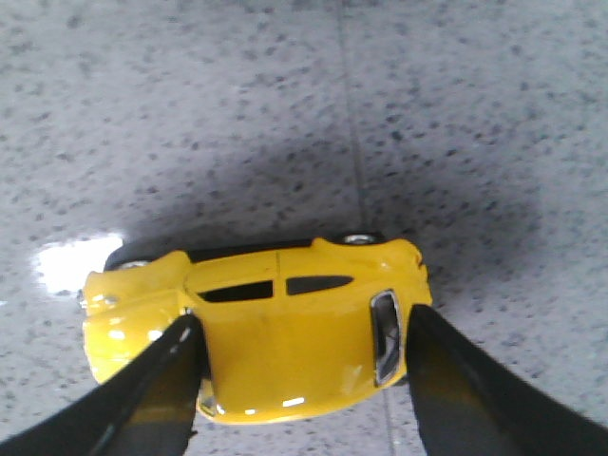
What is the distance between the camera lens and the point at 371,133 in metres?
0.15

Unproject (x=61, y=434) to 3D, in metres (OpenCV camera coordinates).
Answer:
(-0.034, 0.031, 0.067)

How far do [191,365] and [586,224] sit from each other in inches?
5.45

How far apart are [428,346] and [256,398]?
40 millimetres

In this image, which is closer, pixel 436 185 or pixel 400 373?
pixel 400 373

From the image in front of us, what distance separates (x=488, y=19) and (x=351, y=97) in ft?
0.16

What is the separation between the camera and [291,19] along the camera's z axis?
0.457 feet

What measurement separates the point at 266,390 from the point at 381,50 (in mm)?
103

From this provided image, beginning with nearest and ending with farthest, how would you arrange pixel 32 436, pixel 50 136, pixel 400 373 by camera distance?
pixel 32 436, pixel 400 373, pixel 50 136

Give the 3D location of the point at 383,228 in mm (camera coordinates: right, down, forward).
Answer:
(27, 4, 155)

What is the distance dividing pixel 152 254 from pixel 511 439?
0.12 meters

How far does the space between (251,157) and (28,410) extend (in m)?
0.11

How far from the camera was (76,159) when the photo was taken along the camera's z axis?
14.2 cm

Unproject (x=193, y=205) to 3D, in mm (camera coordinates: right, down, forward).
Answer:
(-34, -4, 148)

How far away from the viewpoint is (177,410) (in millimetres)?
92

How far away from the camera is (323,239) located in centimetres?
12.9

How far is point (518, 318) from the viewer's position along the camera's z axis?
0.17 meters

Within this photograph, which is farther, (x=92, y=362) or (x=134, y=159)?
(x=134, y=159)

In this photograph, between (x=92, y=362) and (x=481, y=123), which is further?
(x=481, y=123)

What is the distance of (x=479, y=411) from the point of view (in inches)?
2.88

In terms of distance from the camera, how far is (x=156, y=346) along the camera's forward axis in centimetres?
9.5

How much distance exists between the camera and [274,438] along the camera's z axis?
167 mm

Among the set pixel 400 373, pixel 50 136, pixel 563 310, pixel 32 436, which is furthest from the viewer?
pixel 563 310
